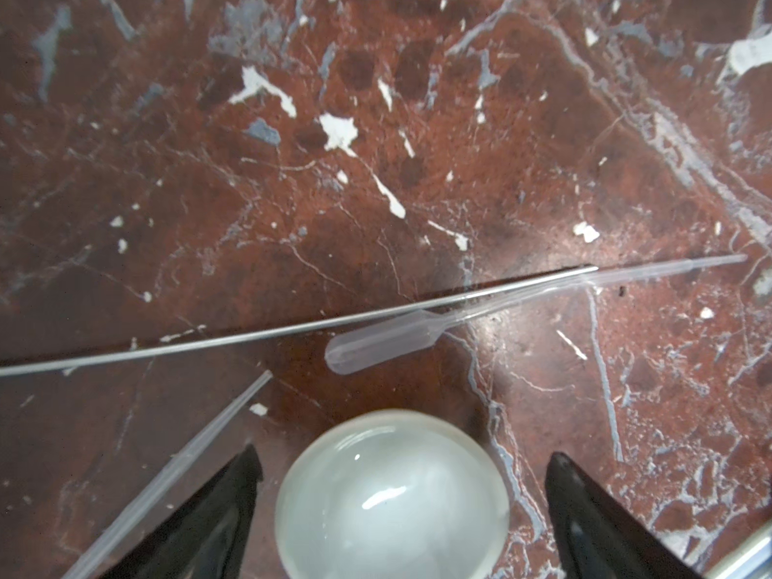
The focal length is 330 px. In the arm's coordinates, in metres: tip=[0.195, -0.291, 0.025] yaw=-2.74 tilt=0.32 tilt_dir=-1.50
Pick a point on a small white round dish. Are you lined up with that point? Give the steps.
Small white round dish: at (394, 504)
Spot straight below the gripper: (397, 467)
Offset right in the picture ~ 0.000 m
Offset up in the picture ~ -0.013 m
Picture right, in the arm's axes = (cos(yaw), sin(yaw)) = (cos(-2.74), sin(-2.74)) = (-0.920, -0.391)
Picture up, in the arm's axes = (-sin(yaw), cos(yaw)) = (0.391, -0.920)
Move = offset right * picture right + offset up * picture up = 0.000 * (-0.920, -0.391) + (-0.013) * (0.391, -0.920) = (-0.005, 0.012) m
Goal = tip + move = (0.195, -0.291) + (-0.005, 0.012) = (0.190, -0.279) m
Distance to move = sqrt((-0.005)**2 + 0.012**2) = 0.013 m
Lined up (within 0.02 m)? 0.013 < 0.02, so yes
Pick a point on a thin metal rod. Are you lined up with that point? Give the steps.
Thin metal rod: at (108, 358)
Spot straight below the gripper: (397, 467)
Offset right in the picture ~ -0.084 m
Offset up in the picture ~ 0.030 m
Picture right, in the arm's axes = (cos(yaw), sin(yaw)) = (cos(-2.74), sin(-2.74)) = (-0.920, -0.391)
Picture up, in the arm's axes = (-sin(yaw), cos(yaw)) = (0.391, -0.920)
Move = offset right * picture right + offset up * picture up = -0.084 * (-0.920, -0.391) + 0.030 * (0.391, -0.920) = (0.089, 0.005) m
Goal = tip + move = (0.195, -0.291) + (0.089, 0.005) = (0.284, -0.286) m
Distance to move = sqrt(0.089**2 + 0.005**2) = 0.089 m
Lined up (within 0.02 m)? 0.089 >= 0.02, so no
